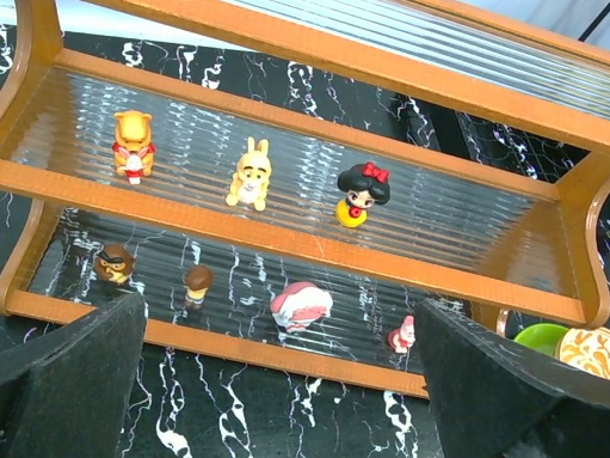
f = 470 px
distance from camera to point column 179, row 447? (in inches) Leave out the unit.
15.3
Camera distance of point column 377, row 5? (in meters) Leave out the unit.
0.297
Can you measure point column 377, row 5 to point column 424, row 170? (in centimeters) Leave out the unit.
16.9
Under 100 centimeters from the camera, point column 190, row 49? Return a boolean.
true
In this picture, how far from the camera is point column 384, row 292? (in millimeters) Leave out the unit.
528
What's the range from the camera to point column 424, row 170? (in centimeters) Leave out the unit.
42.8
